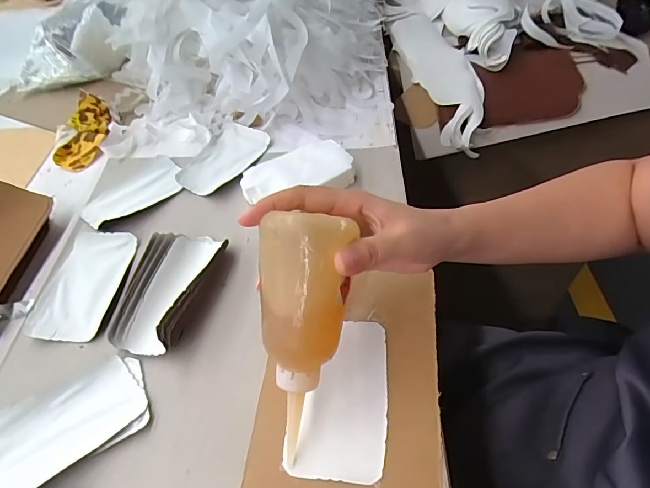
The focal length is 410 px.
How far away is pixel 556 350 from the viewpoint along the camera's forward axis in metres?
0.451

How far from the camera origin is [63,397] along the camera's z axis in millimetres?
325

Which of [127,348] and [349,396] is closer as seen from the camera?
[349,396]

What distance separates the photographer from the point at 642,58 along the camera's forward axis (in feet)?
2.006

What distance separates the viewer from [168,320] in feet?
1.091

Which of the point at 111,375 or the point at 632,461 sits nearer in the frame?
the point at 632,461

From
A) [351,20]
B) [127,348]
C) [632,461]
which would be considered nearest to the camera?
[632,461]

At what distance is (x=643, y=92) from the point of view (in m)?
0.578

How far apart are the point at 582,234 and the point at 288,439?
30.5 centimetres

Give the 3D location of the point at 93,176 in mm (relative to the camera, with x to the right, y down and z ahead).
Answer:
(-279, -82, 495)

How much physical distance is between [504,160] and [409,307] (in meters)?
0.410

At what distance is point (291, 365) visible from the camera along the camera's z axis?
26.5 centimetres

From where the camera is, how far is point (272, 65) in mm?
500

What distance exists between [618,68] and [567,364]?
462mm

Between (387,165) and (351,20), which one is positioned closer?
(387,165)

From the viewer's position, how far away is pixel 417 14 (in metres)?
0.736

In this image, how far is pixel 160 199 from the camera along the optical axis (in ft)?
1.497

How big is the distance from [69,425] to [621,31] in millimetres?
880

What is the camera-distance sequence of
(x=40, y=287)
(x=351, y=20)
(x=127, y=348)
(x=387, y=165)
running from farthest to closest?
(x=351, y=20)
(x=387, y=165)
(x=40, y=287)
(x=127, y=348)

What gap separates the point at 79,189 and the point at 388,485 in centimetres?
45.3

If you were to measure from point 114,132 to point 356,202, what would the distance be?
39.5cm

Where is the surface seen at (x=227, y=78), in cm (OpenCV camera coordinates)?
(-12.6, -21.4, 53.0)

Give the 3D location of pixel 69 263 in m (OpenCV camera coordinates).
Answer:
(-0.251, 0.019, 0.402)
